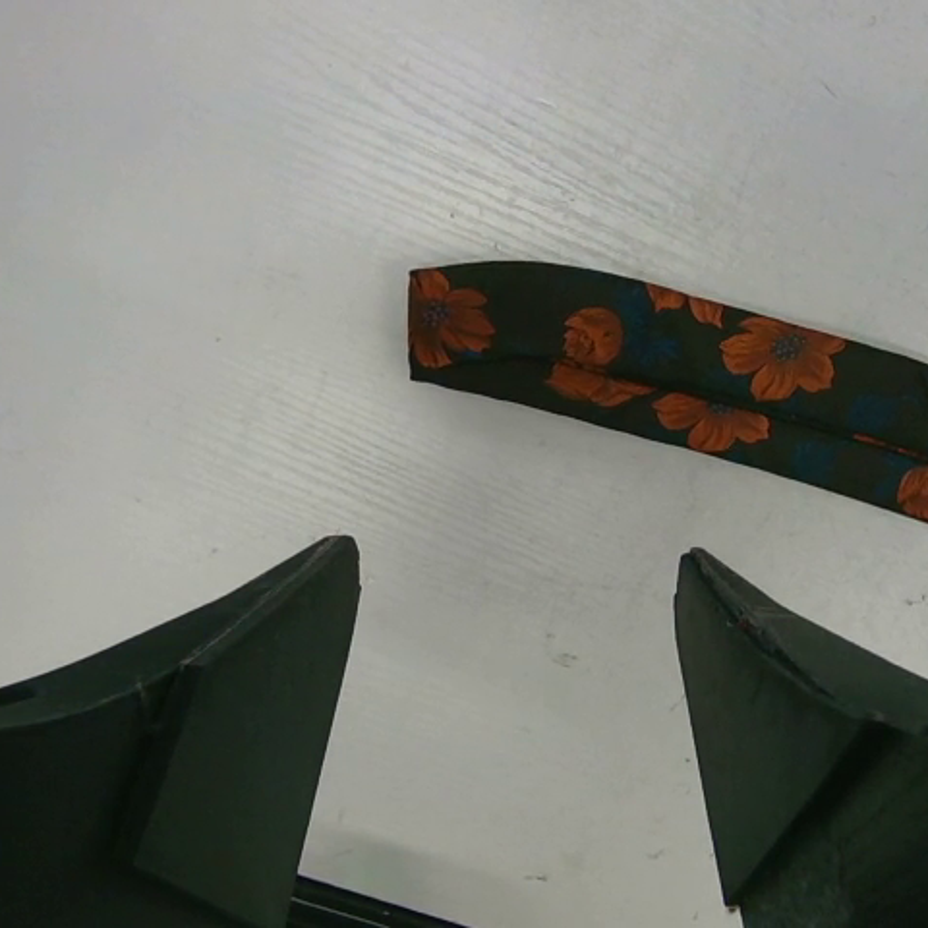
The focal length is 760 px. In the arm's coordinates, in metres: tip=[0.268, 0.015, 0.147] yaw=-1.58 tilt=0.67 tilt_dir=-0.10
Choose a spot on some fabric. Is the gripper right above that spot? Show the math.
Fabric: pixel (824, 410)
Going straight down, the gripper lands at: (507, 438)
Gap right in the picture ≈ 0.118 m
Gap up in the picture ≈ 0.010 m
Picture right, in the arm's axes = (cos(yaw), sin(yaw)) = (cos(-1.58), sin(-1.58)) = (-0.009, -1.000)
Picture up, in the arm's axes = (-sin(yaw), cos(yaw)) = (1.000, -0.009)
Move = gap right × picture right + gap up × picture up = 0.118 × (-0.009, -1.000) + 0.010 × (1.000, -0.009) = (0.009, -0.118) m
New position = tip + move = (0.268, 0.015) + (0.009, -0.118) = (0.277, -0.103) m
Distance to move = √(0.009² + (-0.118)²) = 0.118 m
Lined up (within 0.02 m)? 0.118 ≥ 0.02, so no
